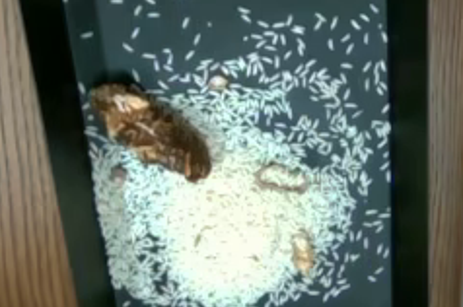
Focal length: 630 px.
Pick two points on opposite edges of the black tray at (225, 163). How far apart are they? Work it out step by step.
True size ≈ 20.6 cm
Edge pixels: (56, 178), (426, 147)
Size in the image = √((426 - 56)² + (178 - 147)²) = 371 px
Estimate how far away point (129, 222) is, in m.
0.359
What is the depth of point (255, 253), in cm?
36.8
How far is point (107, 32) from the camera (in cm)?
32.5
